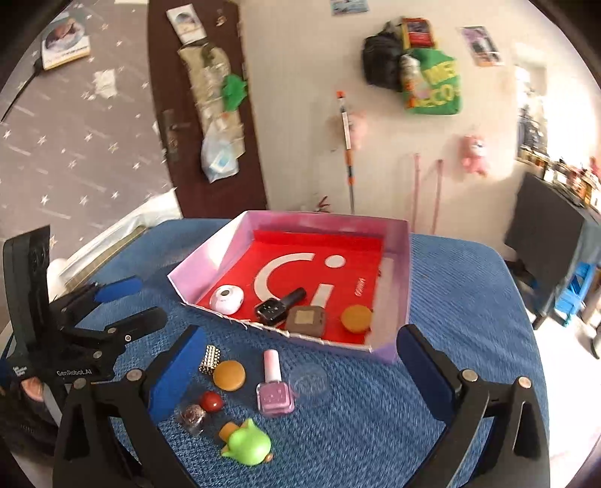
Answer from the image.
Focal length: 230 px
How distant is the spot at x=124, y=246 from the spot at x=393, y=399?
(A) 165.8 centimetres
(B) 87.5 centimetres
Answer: (B)
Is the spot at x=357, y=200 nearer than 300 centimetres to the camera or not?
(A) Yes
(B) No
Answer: (A)
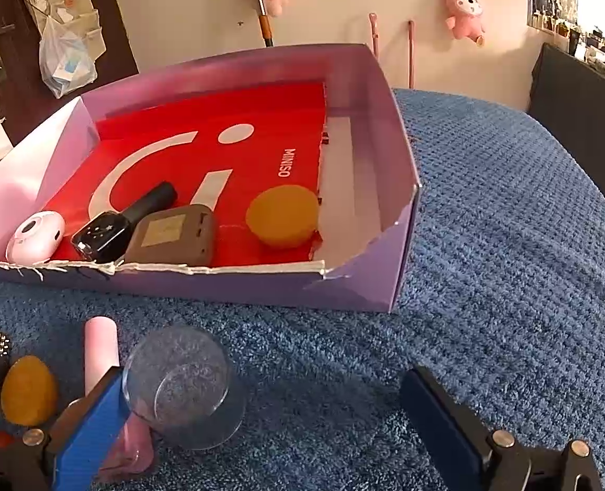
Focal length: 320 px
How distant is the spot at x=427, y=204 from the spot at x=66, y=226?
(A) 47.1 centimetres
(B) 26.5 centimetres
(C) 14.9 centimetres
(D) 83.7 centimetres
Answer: (B)
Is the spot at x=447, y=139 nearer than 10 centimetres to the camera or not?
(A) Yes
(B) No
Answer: (B)
